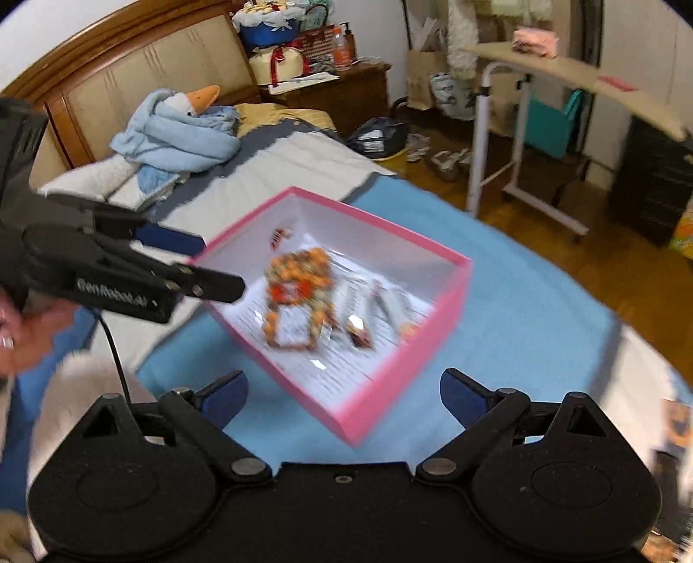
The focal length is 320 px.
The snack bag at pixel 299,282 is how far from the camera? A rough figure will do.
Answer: 0.41 m
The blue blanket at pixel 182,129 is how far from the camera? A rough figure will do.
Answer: 0.67 m
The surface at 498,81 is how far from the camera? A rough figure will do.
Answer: 0.99 m
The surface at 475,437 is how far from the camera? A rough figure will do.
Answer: 0.06 m
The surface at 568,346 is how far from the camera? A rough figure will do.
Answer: 0.34 m
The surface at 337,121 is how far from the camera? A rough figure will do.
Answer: 1.03 m
